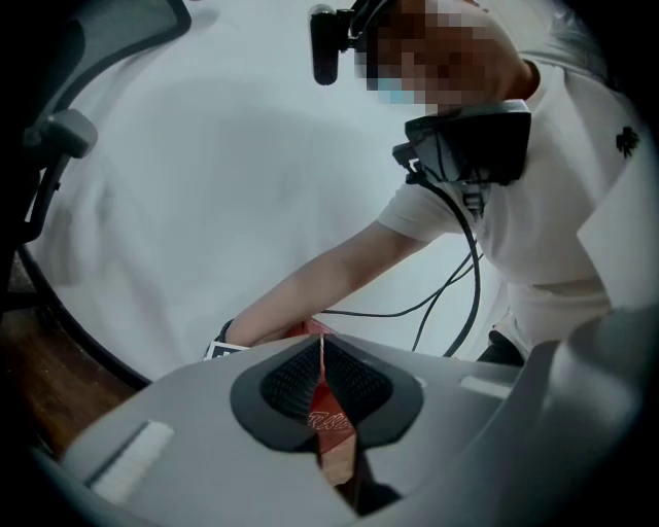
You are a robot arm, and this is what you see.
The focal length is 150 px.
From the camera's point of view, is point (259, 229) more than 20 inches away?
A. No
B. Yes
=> A
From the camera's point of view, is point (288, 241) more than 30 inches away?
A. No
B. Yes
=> A
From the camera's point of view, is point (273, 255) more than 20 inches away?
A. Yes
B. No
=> B
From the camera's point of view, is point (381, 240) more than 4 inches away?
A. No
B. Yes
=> B
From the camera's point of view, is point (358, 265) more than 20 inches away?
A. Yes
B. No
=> B
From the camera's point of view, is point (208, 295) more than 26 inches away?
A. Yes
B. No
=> B
